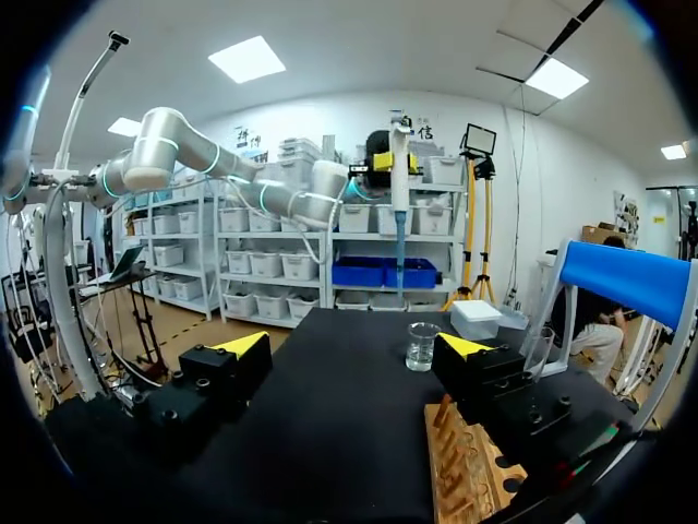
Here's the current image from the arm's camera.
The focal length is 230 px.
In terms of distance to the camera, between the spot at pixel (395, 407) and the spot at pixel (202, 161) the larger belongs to the spot at pixel (202, 161).
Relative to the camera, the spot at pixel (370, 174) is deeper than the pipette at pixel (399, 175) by 8.9cm.
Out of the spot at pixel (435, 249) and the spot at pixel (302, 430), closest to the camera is the spot at pixel (302, 430).
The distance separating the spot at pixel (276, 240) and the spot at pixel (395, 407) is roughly 234.1cm.
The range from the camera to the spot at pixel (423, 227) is 177.6cm.
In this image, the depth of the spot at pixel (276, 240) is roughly 242.0cm.
